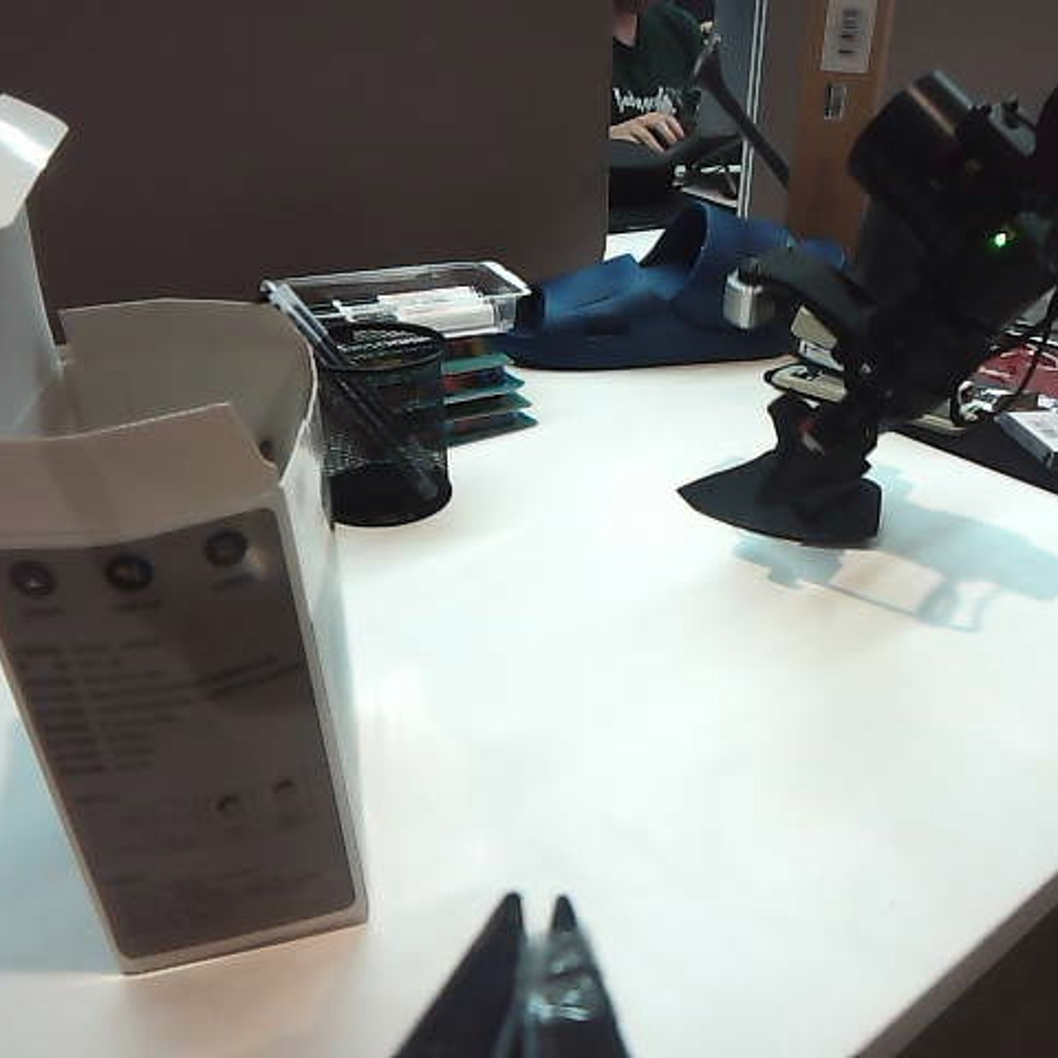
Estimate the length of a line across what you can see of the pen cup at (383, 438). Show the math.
Actual size ≈ 12.3 cm
Edge pixels: (378, 325), (387, 523)
Size in pixels = √((387 - 378)² + (523 - 325)²) = 198 px
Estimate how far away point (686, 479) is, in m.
0.661
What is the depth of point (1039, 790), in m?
0.415
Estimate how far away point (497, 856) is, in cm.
37.5
